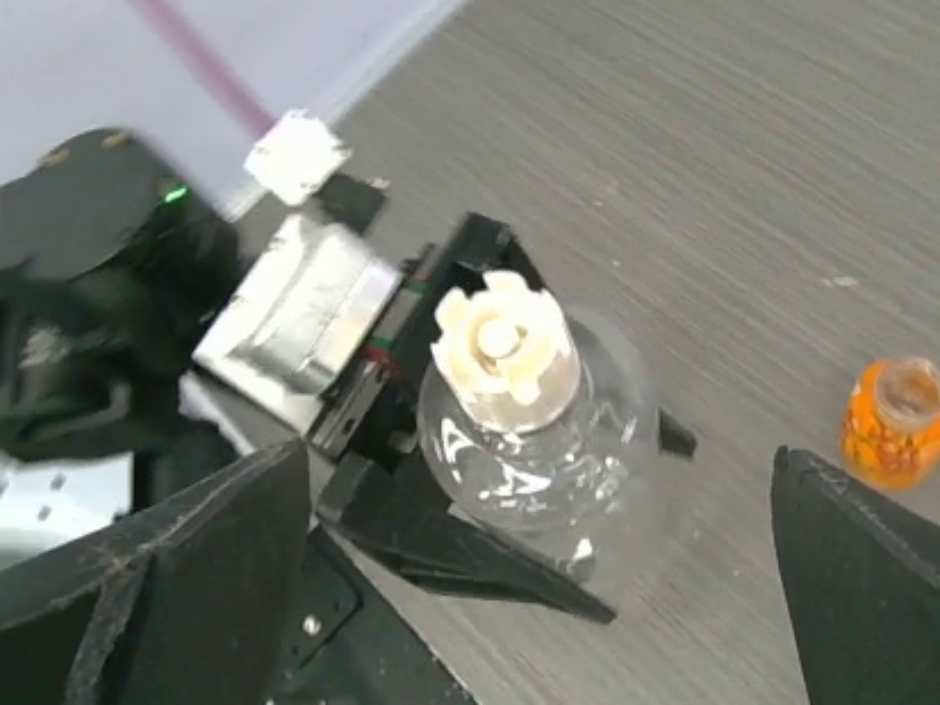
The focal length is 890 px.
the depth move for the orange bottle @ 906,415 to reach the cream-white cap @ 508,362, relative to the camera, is closer
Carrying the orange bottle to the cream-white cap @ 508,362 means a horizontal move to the left in the frame.
